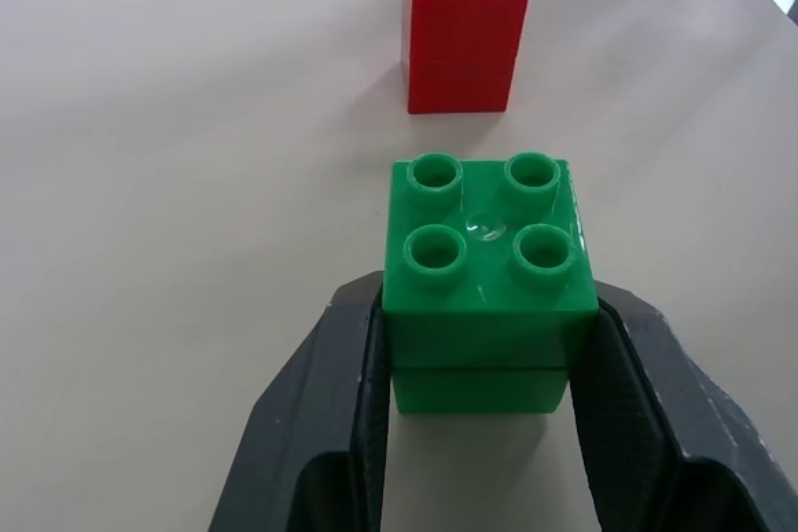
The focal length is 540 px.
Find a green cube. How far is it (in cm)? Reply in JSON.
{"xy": [484, 278], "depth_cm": 7.7}
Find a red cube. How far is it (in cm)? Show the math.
Location: (464, 25)
Endpoints: (404, 23), (523, 23)
Size in pixels = 523 - 404 = 119 px
Real size ≈ 3.2 cm
Distance from the camera = focal length * real size / size in pixels = 540 * 3.2 / 119 = 14.5 cm
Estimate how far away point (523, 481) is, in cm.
9.2
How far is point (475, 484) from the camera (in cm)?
9.1
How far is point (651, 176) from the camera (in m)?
0.141
